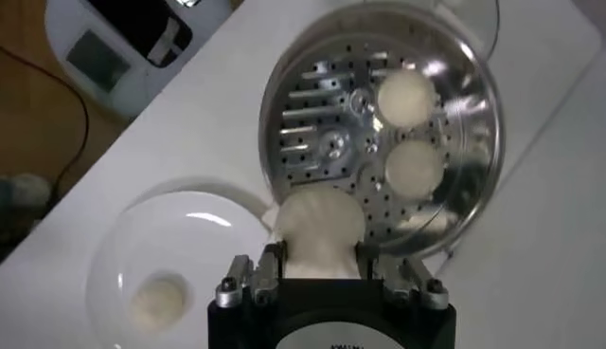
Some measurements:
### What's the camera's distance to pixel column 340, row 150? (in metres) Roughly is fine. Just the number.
0.42

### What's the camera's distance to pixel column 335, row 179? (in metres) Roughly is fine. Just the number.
0.42

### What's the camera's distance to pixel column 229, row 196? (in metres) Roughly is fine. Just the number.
0.54

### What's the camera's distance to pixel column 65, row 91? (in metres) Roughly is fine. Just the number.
1.19

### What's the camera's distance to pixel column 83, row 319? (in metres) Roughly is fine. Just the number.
0.50

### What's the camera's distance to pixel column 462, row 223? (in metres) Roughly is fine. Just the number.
0.37

